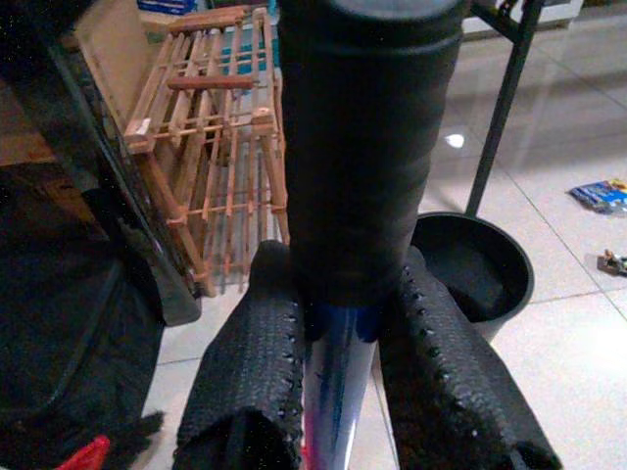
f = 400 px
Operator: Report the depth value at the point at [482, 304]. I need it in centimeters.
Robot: Approximately 75.1 cm
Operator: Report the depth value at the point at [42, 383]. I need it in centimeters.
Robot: Approximately 58.4 cm
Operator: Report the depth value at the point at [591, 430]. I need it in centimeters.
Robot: Approximately 68.0 cm
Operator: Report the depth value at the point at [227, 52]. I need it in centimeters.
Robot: Approximately 88.6 cm
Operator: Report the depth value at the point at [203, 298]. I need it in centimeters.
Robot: Approximately 93.8 cm
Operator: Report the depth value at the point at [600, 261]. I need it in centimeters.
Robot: Approximately 91.3 cm
